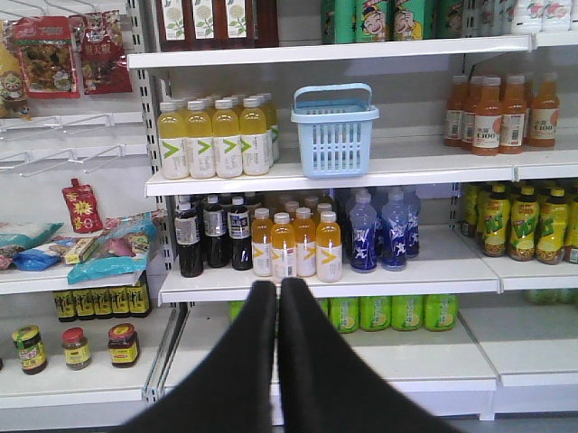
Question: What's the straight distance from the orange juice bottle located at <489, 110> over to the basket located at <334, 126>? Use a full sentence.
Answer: From the orange juice bottle located at <489, 110> to the basket located at <334, 126> it is 43.4 centimetres.

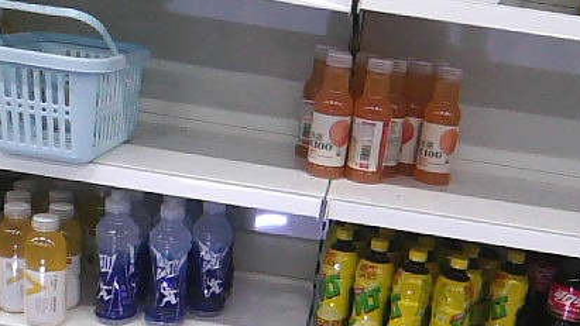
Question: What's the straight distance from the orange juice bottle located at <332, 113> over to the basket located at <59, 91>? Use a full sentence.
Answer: From the orange juice bottle located at <332, 113> to the basket located at <59, 91> it is 39.9 centimetres.

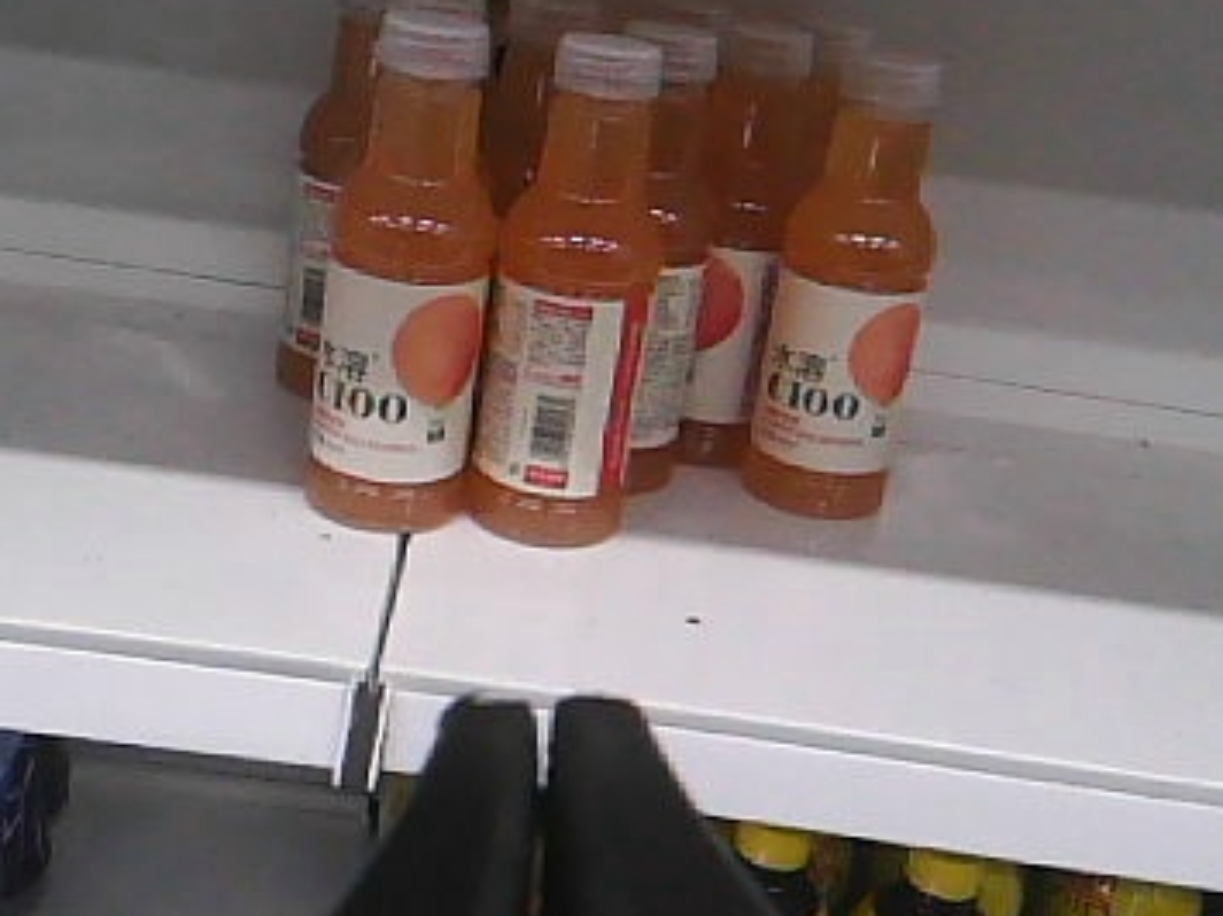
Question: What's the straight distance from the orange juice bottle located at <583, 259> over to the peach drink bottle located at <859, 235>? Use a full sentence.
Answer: From the orange juice bottle located at <583, 259> to the peach drink bottle located at <859, 235> it is 13.5 centimetres.

